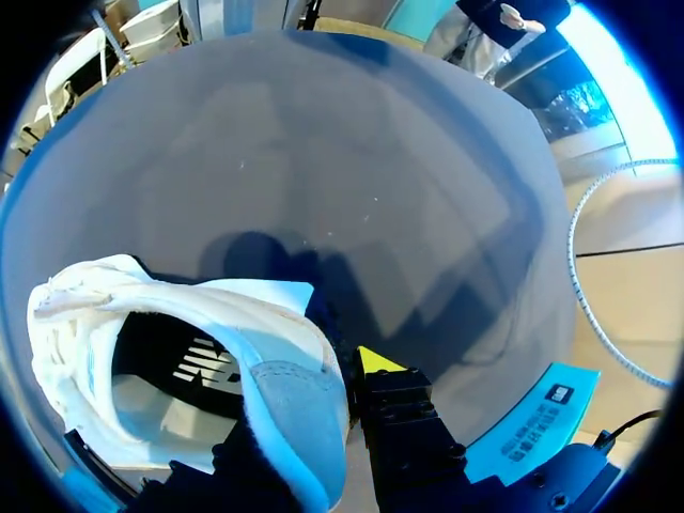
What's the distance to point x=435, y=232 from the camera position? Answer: about 20.6 centimetres
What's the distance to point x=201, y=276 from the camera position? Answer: about 14.8 centimetres
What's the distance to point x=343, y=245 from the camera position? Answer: about 17.9 centimetres
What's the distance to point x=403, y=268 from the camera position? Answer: about 19.3 centimetres
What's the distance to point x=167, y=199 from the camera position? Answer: about 14.1 centimetres
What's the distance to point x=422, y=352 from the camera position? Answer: about 19.4 centimetres
